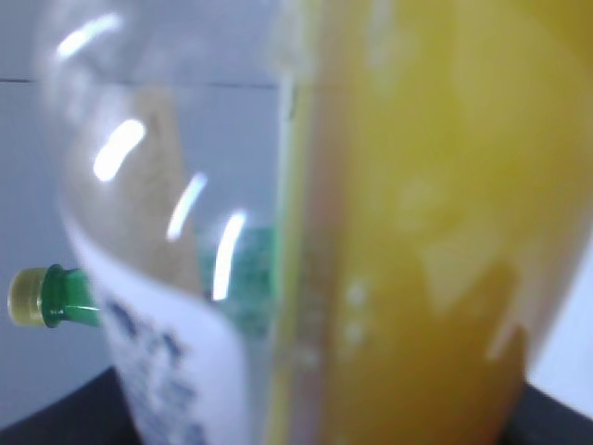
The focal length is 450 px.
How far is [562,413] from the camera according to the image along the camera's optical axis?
2.74 inches

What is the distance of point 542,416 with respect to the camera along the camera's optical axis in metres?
0.068

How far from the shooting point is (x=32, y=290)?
21.9 centimetres

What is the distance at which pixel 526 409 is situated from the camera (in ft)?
0.231

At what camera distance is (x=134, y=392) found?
0.075 m

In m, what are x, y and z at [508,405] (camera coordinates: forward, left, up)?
(0.072, -0.033, -0.031)

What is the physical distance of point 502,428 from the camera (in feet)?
0.213

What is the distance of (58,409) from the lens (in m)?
0.070

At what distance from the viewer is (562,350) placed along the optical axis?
148mm

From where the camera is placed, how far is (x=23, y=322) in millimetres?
214
